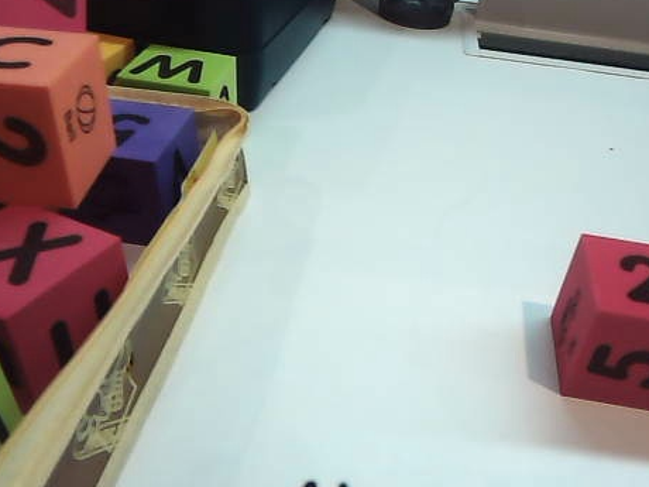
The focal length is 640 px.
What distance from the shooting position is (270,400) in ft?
0.842

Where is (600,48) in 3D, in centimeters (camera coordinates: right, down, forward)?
(27.3, -19.3, 61.6)

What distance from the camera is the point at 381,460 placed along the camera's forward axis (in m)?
0.237

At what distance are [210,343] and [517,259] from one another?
167 millimetres

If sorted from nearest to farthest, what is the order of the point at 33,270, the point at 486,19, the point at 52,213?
1. the point at 33,270
2. the point at 52,213
3. the point at 486,19

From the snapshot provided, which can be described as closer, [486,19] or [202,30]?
[202,30]

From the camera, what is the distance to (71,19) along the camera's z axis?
296mm

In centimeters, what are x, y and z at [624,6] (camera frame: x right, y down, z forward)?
(30.1, -23.9, 62.5)

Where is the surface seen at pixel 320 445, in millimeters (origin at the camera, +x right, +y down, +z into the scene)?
(-1, 76, 241)

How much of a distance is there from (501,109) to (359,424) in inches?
12.68

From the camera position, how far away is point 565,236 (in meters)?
0.358

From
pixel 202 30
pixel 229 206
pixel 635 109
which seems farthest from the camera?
pixel 635 109

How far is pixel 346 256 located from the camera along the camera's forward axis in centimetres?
33.3

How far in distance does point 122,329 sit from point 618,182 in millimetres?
330

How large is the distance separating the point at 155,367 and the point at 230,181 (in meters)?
0.119

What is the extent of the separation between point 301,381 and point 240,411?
2.7 cm

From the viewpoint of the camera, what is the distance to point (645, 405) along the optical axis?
10.17 inches

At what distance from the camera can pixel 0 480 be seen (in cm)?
16.9

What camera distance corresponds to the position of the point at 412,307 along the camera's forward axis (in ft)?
0.997

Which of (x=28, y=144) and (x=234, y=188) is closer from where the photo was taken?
(x=28, y=144)

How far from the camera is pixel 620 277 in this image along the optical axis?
25.0 cm

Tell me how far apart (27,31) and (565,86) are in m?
0.420
